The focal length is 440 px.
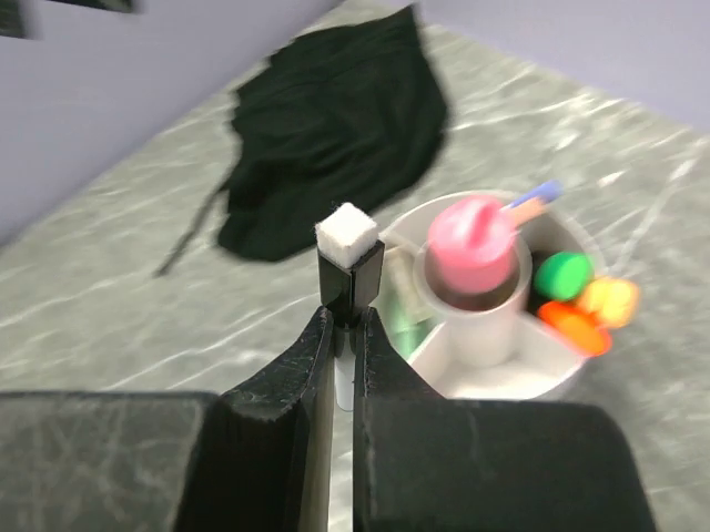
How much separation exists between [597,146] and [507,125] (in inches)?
3.56

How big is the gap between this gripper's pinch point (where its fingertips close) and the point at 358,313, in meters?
0.031

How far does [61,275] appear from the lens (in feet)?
1.713

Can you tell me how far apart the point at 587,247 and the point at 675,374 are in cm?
12.2

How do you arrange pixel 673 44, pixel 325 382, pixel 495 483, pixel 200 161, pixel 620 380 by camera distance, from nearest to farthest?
pixel 495 483 → pixel 325 382 → pixel 620 380 → pixel 673 44 → pixel 200 161

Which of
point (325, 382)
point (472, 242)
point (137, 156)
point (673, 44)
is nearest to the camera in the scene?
point (325, 382)

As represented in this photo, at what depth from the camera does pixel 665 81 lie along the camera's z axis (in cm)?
39.3

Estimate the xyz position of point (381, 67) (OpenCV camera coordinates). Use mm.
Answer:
(20, -226, 499)

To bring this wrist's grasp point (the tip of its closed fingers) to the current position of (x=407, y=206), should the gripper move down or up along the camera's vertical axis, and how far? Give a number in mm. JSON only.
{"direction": "up", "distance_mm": 75}

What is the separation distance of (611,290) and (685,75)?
29.1 centimetres

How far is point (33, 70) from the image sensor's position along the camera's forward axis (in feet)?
1.759

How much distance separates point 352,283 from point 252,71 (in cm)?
64.8

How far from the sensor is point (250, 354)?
0.397m

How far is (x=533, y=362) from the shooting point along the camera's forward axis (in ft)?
0.900

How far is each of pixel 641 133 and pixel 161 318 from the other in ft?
1.657

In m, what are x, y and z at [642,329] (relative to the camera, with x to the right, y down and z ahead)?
(0.207, 0.049, 0.320)

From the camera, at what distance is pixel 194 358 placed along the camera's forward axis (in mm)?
410

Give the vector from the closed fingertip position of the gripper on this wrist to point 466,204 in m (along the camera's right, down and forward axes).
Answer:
(0.058, -0.048, 0.072)

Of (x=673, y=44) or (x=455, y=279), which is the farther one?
(x=673, y=44)

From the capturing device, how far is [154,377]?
411 millimetres

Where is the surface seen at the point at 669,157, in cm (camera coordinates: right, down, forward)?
(27.5, -9.5, 38.7)

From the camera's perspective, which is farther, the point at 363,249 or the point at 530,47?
the point at 530,47

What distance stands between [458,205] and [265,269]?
0.266 m

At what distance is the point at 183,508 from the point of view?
2.9cm

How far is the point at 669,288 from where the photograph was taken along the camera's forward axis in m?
0.330

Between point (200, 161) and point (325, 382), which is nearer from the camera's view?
point (325, 382)

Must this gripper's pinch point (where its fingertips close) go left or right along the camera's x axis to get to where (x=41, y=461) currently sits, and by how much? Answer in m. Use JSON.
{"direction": "left", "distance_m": 0.018}
